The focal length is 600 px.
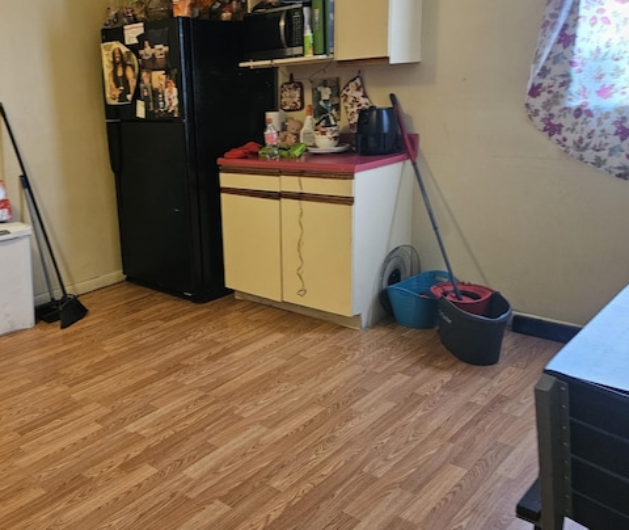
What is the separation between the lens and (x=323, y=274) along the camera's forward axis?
3.23 metres

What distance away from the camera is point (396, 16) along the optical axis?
9.88 feet

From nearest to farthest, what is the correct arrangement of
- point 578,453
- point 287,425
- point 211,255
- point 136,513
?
point 578,453
point 136,513
point 287,425
point 211,255

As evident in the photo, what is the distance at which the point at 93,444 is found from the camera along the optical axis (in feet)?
7.37

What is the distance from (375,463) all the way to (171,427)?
82cm

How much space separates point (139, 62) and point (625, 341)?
314 cm

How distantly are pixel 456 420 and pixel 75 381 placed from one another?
1.71 metres

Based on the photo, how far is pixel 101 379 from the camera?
275 cm

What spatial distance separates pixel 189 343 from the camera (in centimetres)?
315

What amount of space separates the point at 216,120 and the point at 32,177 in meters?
1.21

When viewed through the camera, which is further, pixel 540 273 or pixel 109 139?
pixel 109 139

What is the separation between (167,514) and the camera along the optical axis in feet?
6.15

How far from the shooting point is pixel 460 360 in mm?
2923

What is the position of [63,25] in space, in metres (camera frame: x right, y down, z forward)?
(-1.56, -1.49, 3.64)

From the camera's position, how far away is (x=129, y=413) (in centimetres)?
246

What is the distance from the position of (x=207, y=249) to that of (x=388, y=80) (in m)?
1.45

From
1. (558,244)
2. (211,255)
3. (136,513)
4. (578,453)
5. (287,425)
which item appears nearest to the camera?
(578,453)

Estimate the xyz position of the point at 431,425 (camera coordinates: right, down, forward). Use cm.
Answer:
(45, 63, 238)

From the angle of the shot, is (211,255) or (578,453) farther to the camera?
(211,255)

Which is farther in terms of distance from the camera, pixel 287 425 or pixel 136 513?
pixel 287 425

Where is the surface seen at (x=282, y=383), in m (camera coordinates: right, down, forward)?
(-0.15, 0.53, 2.70)

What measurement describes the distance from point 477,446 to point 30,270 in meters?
2.58

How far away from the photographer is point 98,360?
2.96m
